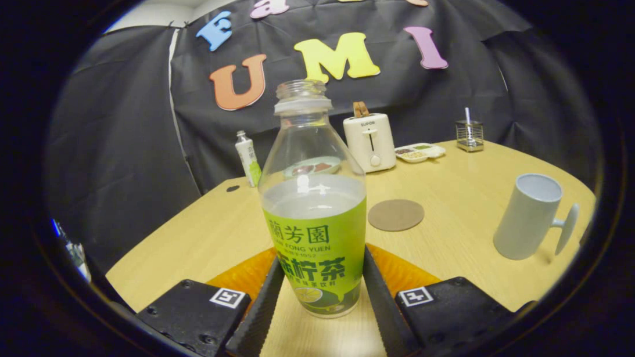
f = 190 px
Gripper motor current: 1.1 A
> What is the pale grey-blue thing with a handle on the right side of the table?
It's a mug.
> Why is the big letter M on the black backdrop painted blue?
The letter M isn't blue; it's yellow.
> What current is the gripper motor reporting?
The gripper motor current reads 1.1 A.
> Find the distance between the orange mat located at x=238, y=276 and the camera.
95 millimetres.
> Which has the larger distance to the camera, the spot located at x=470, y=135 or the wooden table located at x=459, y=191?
The spot located at x=470, y=135.
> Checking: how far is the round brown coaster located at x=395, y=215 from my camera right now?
276 millimetres.
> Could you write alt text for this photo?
A gripper holds a clear bottle with a green label above a wooden table, with colourful letters on a black backdrop behind.
